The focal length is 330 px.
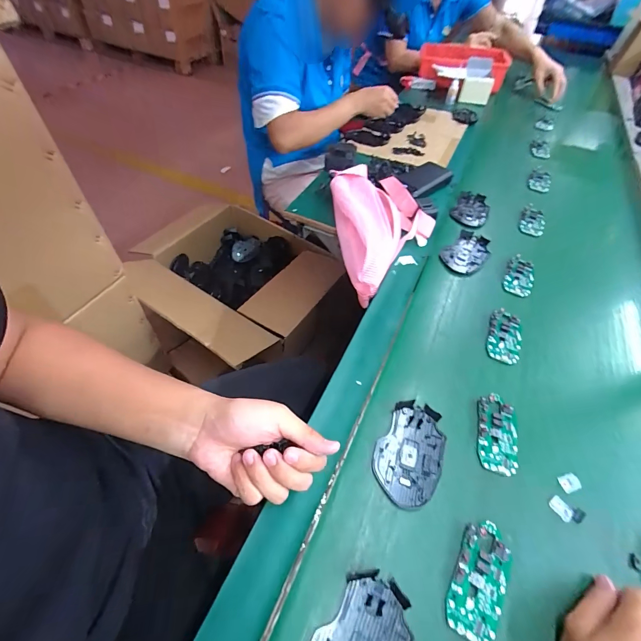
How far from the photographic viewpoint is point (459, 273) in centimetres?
58.3

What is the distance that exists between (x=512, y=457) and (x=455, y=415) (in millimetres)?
76

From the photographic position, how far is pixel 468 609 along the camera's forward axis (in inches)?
11.70

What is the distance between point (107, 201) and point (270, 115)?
1493 mm

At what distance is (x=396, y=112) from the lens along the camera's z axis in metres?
1.013

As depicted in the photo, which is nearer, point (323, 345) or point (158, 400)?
point (158, 400)

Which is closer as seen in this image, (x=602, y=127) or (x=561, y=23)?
(x=602, y=127)

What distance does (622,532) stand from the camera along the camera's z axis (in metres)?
0.342

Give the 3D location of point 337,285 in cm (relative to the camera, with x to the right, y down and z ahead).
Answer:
(5.2, -10.9, 101.5)

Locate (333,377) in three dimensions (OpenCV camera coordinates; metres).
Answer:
(0.017, 0.075, 0.429)

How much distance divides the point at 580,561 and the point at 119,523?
0.485 m

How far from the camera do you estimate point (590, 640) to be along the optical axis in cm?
26.6

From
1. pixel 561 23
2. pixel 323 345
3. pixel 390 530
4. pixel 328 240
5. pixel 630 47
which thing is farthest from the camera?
pixel 561 23

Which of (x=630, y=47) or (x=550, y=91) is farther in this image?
(x=630, y=47)

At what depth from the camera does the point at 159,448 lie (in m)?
0.307

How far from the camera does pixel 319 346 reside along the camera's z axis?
3.068 feet

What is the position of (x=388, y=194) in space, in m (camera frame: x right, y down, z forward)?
(0.138, -0.255, 0.662)

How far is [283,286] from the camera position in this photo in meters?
1.062

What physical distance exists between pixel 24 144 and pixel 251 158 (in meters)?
0.728

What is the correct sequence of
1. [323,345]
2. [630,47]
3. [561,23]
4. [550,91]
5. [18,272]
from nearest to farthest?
[18,272]
[323,345]
[550,91]
[630,47]
[561,23]

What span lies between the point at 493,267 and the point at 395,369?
0.310 meters

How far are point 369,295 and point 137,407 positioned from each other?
0.371 metres

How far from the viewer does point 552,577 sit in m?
0.320
